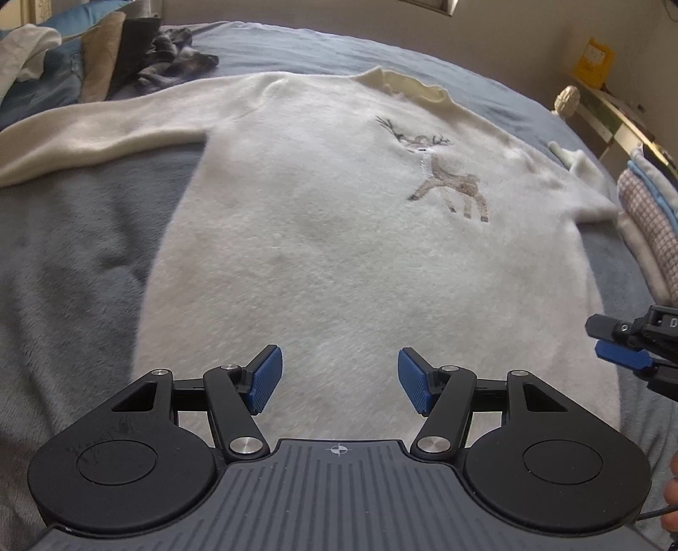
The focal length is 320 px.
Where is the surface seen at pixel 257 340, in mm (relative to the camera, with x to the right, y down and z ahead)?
(-52, 37, 190)

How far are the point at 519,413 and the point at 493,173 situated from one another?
0.38m

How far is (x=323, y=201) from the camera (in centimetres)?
26.4

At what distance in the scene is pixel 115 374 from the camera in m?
0.16

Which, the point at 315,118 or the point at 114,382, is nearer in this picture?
the point at 114,382

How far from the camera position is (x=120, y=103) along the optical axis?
30.5 centimetres

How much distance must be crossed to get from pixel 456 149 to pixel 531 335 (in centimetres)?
26.7

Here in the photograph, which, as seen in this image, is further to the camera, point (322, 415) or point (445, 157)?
point (445, 157)

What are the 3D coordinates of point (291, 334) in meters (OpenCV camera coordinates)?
(-0.031, 0.034, 0.197)

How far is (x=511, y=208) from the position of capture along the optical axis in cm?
33.1

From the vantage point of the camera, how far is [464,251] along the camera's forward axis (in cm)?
27.0

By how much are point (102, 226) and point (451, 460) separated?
290 millimetres

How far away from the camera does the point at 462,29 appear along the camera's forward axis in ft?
3.66

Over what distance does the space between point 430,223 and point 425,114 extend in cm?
25.6

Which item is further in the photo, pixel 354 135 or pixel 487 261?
pixel 354 135

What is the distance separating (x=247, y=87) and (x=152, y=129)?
0.15 meters

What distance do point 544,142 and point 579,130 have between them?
107.8 cm

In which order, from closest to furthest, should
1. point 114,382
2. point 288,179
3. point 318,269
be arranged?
point 114,382 → point 318,269 → point 288,179

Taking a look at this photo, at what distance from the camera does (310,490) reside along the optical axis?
5.2cm

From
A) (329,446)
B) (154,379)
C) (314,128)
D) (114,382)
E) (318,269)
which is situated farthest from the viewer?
(314,128)

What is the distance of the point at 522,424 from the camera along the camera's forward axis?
0.07 m

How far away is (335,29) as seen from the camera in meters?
1.17

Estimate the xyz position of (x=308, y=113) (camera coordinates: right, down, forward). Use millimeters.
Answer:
(-39, -202, 347)
